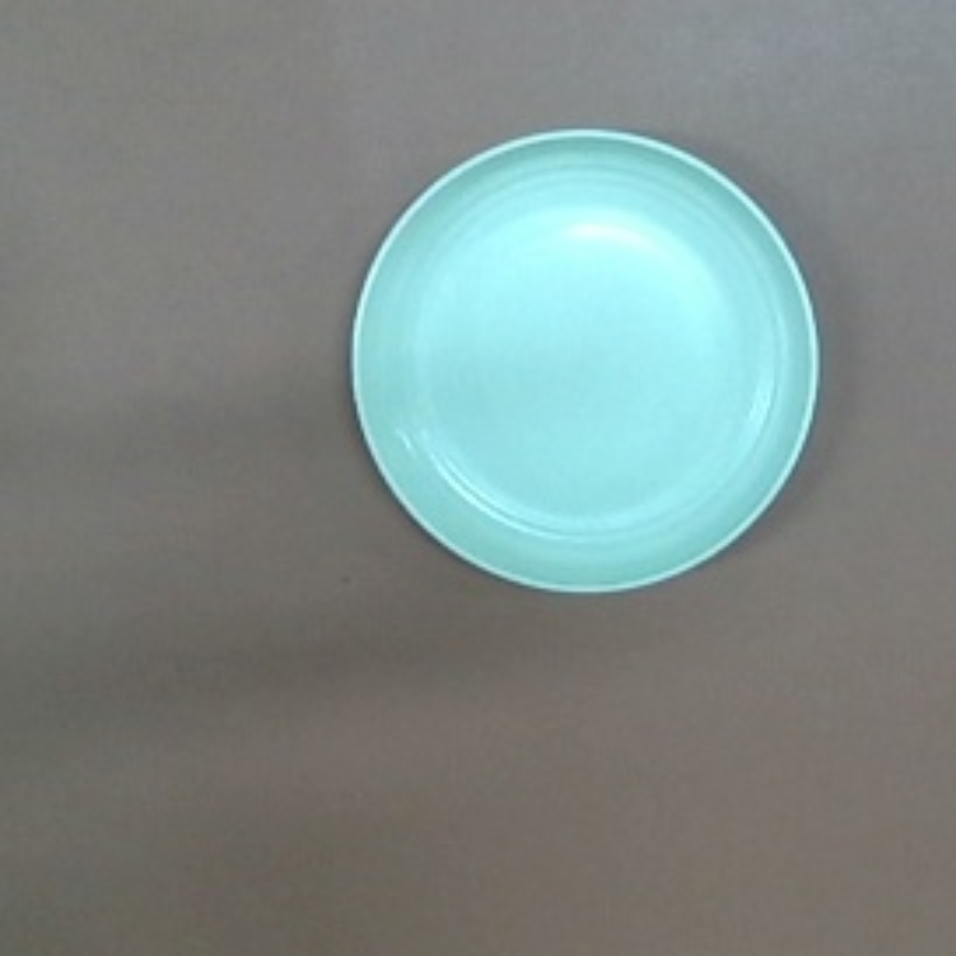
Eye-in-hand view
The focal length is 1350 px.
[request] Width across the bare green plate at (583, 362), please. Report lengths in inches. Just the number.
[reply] 7.8
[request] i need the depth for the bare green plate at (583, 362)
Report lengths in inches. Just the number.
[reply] 23.1
